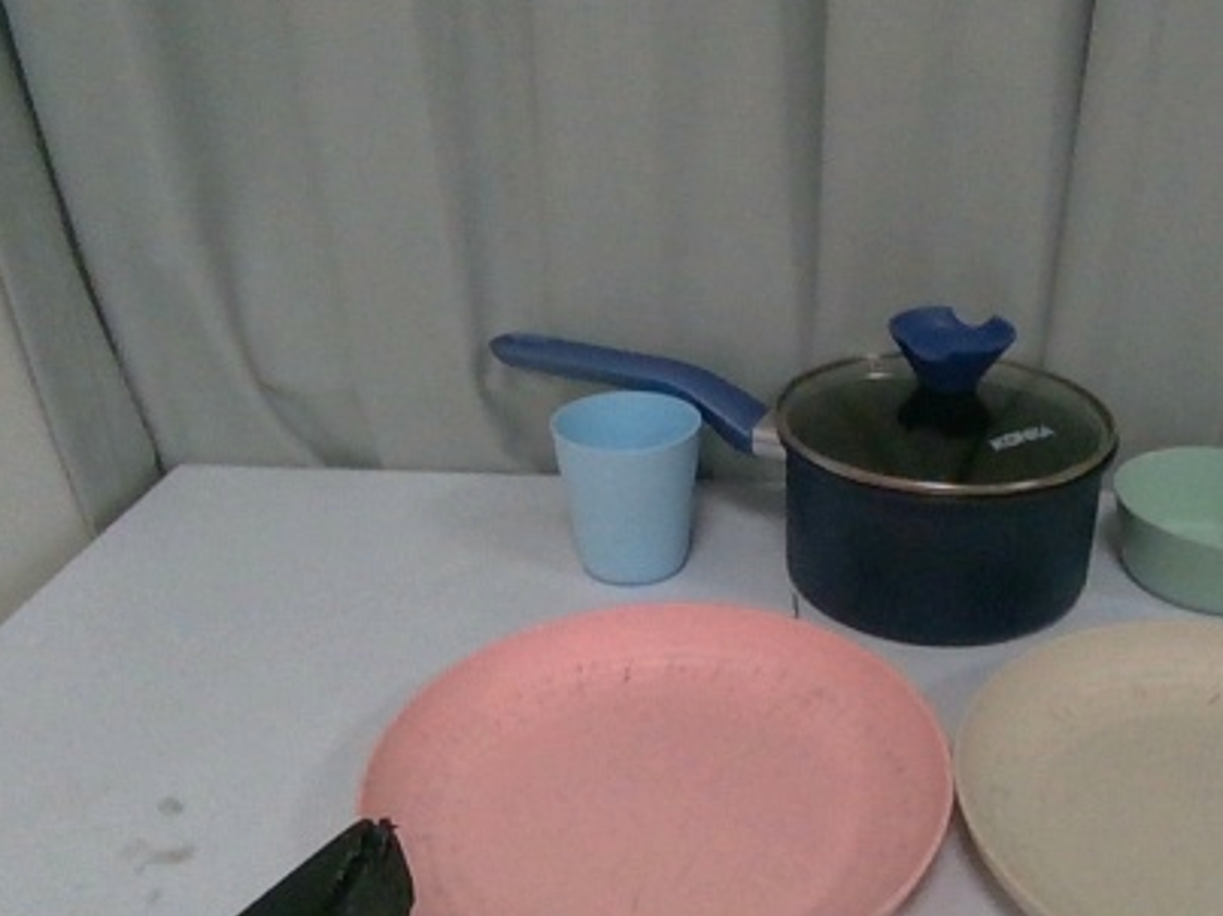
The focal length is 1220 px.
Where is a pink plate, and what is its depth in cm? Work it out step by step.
Location: (663, 793)
Edge pixels: (359, 808), (951, 808)
Apparent span = 951 - 359 = 592 px
Physical span ≈ 21.9 cm
Distance = focal length × physical span / apparent span = 1220 × 21.9 / 592 = 45.1 cm
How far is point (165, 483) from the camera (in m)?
0.75
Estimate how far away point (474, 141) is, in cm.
62.1
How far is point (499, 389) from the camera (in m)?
0.70
